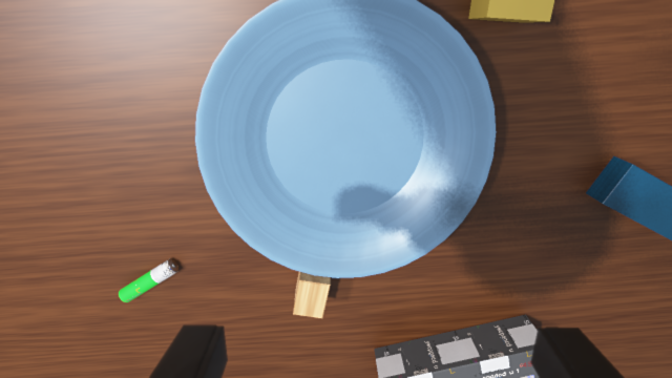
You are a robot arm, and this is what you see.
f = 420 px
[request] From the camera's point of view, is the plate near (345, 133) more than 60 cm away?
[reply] Nope
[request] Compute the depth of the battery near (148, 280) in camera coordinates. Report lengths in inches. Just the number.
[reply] 11.2
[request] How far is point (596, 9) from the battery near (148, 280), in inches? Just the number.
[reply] 12.8
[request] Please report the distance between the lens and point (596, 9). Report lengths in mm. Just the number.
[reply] 241
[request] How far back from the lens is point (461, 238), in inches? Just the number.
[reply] 11.4
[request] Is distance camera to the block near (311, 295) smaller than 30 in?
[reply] Yep
